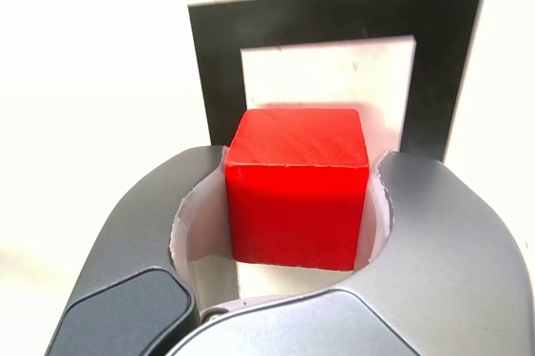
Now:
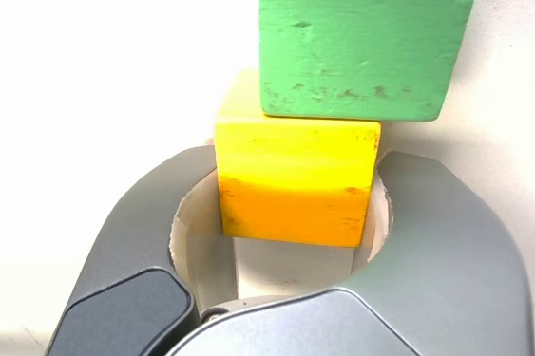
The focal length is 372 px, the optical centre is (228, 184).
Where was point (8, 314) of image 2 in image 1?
[12, 65]
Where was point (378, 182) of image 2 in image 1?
moved
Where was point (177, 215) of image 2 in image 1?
moved
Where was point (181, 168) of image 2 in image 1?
moved
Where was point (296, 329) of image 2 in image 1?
on the gripper
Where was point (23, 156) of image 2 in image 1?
out of view
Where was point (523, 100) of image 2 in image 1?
out of view
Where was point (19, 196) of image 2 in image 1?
out of view
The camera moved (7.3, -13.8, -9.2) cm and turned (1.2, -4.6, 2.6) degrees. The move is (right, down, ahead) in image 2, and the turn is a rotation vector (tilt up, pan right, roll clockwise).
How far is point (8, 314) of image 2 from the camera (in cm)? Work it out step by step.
In image 1: (12, 65)
Lens distortion: small
Corrected for the turn = (12, 65) rotated by (-1.2, 4.6, -2.6) degrees = (47, 87)
Disparity in y = 87 - 314 = -227 px
Pixels from centre = 87 - 184 = -97 px
Depth = (focal length * move down - pixels from centre * move ahead) / disparity = (372 * (-13.8) - (-97) * (-9.2)) / (-227) = (-5133.6 - 892.4) / (-227) = -6026 / (-227) = 26.5 cm
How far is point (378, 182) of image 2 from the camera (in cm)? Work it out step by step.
In image 1: it moved, so can't triangulate
Depth by eye ≈ 9.1 cm
